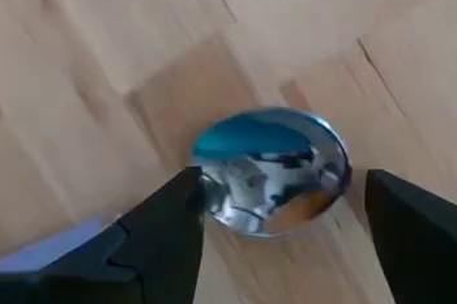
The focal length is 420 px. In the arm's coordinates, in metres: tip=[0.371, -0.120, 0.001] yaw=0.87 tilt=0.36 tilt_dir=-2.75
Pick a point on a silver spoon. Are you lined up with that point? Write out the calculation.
Silver spoon: pixel (273, 171)
Spot straight below the gripper: (296, 183)
Error right in the picture ≈ -0.006 m
Error up in the picture ≈ 0.003 m
Picture right, in the arm's axes = (cos(yaw), sin(yaw)) = (cos(0.87), sin(0.87)) = (0.645, 0.764)
Picture up, in the arm's axes = (-sin(yaw), cos(yaw)) = (-0.764, 0.645)
Move = error right × picture right + error up × picture up = -0.006 × (0.645, 0.764) + 0.003 × (-0.764, 0.645) = (-0.006, -0.003) m
Target = tip + move = (0.371, -0.120) + (-0.006, -0.003) = (0.365, -0.123) m
Distance to move = √((-0.006)² + (-0.003)²) = 0.007 m
Lined up (within 0.02 m)? 0.007 < 0.02, so yes
